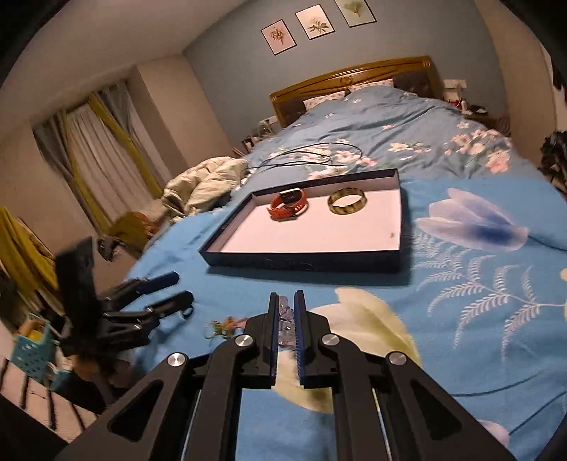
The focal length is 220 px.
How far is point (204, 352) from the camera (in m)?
0.216
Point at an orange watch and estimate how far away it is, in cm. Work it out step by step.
Position in the image: (298, 199)
Edge pixels: (267, 209), (306, 199)
Apparent size = √((306 - 267)² + (209 - 199)²) = 40 px
Actual size ≈ 7.3 cm
Depth = focal length × actual size / apparent size = 220 × 7.3 / 40 = 40.1 cm
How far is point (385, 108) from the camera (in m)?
1.132
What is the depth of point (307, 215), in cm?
35.1
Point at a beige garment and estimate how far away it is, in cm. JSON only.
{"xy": [191, 192], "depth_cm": 98.3}
